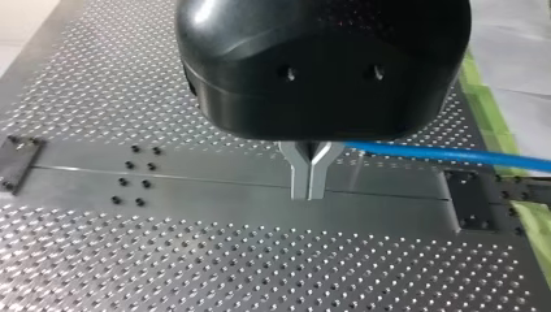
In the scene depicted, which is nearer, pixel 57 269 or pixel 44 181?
pixel 57 269

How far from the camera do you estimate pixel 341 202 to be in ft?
1.757

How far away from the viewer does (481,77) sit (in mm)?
740

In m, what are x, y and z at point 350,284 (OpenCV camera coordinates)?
(0.082, 0.135, 0.461)

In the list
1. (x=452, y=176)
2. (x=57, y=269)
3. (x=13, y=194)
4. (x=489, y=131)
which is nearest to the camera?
(x=57, y=269)

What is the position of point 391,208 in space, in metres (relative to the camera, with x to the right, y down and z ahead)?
(0.151, 0.054, 0.534)

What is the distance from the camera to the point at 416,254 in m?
0.493

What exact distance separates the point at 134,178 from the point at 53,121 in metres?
0.174

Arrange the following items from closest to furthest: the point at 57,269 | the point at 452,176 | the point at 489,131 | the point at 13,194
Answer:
the point at 57,269
the point at 13,194
the point at 452,176
the point at 489,131

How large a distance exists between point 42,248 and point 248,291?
0.249 metres

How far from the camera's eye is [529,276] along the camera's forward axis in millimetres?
483

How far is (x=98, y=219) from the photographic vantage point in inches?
19.40

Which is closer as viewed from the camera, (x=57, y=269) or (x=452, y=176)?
(x=57, y=269)

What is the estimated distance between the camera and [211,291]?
0.445 meters

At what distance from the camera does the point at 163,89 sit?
65.7cm

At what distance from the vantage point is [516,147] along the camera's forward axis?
626 mm

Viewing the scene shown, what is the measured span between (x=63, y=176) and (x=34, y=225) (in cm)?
7.8

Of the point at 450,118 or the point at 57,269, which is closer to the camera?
the point at 57,269

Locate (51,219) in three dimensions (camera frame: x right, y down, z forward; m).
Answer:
(-0.281, 0.062, 0.488)

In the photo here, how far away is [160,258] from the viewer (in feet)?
1.527

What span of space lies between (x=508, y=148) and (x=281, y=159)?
36.1cm

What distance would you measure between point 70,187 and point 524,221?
0.605 meters

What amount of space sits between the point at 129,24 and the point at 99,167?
36.3 cm
